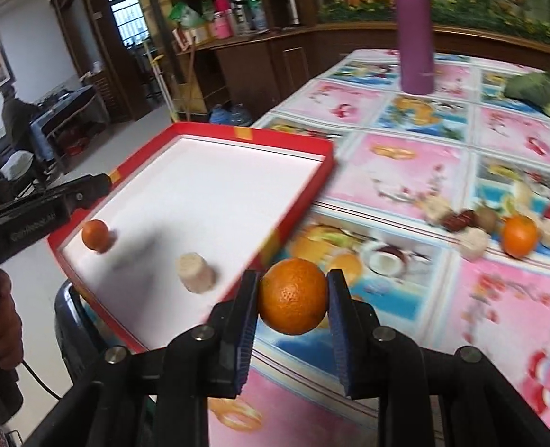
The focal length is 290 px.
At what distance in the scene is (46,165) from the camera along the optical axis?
8.760 ft

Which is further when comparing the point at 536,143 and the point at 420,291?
the point at 536,143

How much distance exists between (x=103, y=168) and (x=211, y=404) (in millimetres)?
2941

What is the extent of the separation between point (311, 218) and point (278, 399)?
0.159m

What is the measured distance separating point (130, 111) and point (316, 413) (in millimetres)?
3928

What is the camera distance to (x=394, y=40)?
3.411 ft

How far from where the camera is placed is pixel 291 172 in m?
0.309

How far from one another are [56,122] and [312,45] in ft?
9.901

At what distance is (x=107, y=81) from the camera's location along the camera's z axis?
119.19 inches

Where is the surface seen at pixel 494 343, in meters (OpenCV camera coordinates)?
(0.142, 0.082, 0.139)

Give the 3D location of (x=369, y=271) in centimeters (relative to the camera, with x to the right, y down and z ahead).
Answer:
(7.1, 3.7, 21.0)

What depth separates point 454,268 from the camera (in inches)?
7.42

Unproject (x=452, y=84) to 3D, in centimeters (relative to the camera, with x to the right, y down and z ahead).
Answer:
(31.6, -24.7, 40.8)

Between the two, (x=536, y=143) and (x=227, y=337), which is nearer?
(x=227, y=337)

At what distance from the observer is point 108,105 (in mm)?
3360

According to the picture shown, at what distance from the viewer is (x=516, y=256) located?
0.167 m

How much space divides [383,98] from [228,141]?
10.06 inches

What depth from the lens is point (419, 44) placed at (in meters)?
0.342

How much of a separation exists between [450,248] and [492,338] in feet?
0.273

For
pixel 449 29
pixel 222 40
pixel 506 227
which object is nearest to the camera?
pixel 506 227

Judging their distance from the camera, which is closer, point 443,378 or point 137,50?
point 443,378

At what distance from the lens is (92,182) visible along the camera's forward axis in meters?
0.197

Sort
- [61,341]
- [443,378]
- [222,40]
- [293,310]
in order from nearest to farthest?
[443,378]
[293,310]
[61,341]
[222,40]
